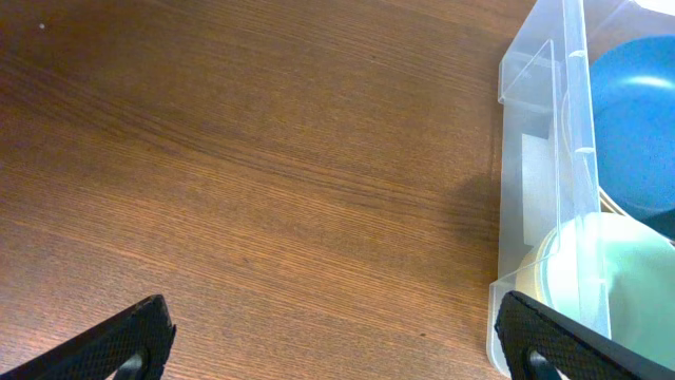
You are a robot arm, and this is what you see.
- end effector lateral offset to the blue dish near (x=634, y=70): right: 30 cm
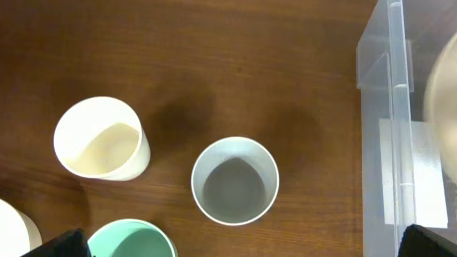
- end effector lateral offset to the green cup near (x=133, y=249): left: 12 cm
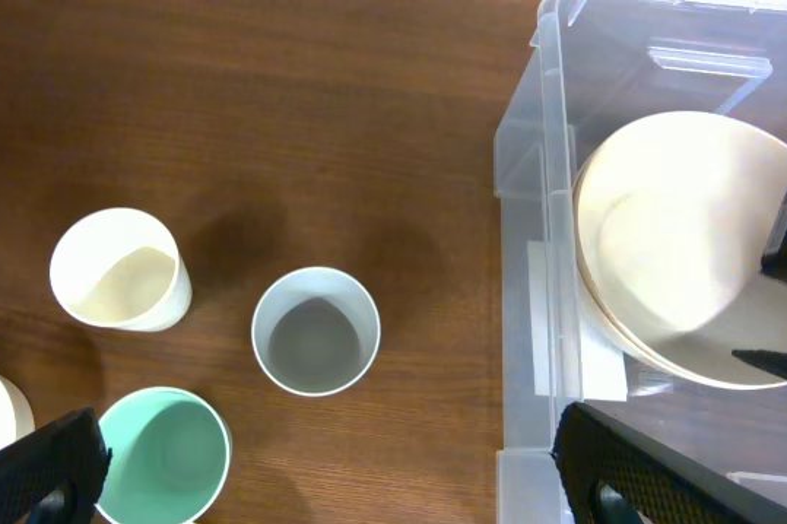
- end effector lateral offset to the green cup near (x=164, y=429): left: 12 cm
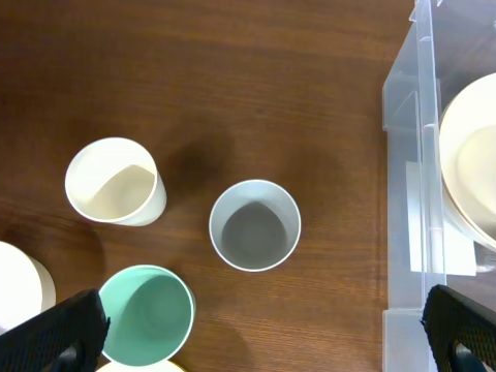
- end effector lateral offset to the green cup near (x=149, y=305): left: 12 cm
